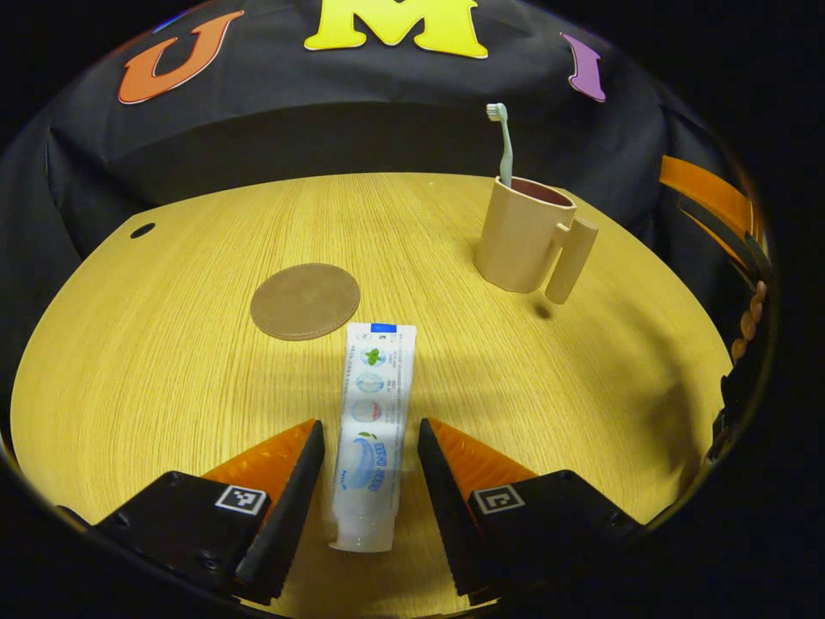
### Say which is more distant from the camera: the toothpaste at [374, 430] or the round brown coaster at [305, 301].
The round brown coaster

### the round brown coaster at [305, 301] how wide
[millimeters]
96 mm

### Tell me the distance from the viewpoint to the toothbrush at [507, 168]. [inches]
7.0 in

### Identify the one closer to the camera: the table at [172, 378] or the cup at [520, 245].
The table

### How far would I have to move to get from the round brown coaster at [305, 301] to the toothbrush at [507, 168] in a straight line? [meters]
0.214 m

